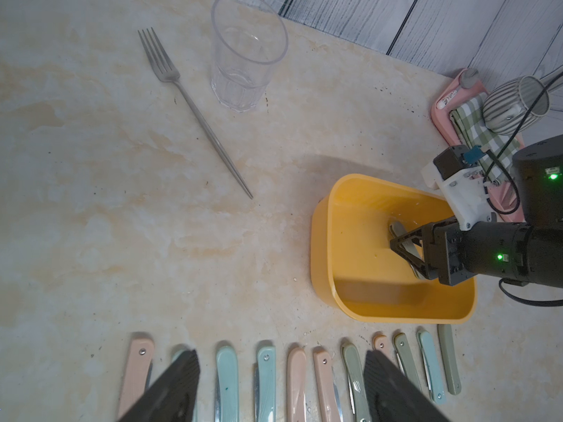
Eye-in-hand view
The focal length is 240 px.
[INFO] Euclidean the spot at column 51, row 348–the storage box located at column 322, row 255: 0.272 metres
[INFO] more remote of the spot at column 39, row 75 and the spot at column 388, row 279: the spot at column 388, row 279
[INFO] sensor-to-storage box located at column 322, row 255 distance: 0.270 metres
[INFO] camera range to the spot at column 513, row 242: 0.228 metres
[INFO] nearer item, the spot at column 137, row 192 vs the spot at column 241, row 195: the spot at column 137, row 192
